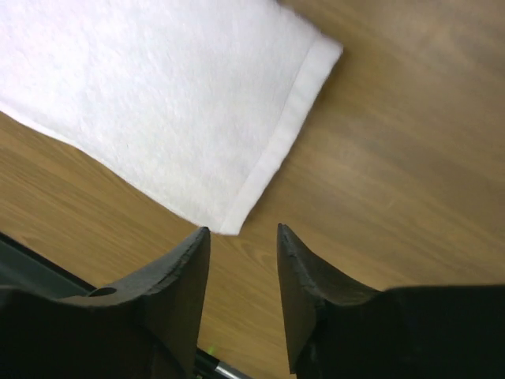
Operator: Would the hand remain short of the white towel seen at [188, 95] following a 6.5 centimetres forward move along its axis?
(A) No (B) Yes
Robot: B
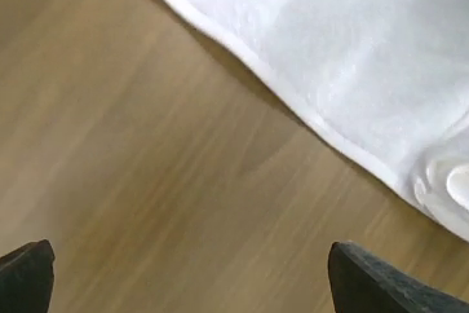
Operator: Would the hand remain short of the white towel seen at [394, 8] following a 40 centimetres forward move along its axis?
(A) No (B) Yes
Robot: A
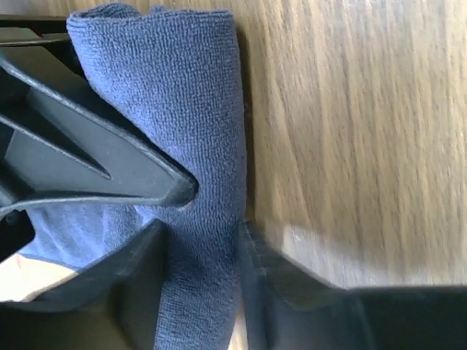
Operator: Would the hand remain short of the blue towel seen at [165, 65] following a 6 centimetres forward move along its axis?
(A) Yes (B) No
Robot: B
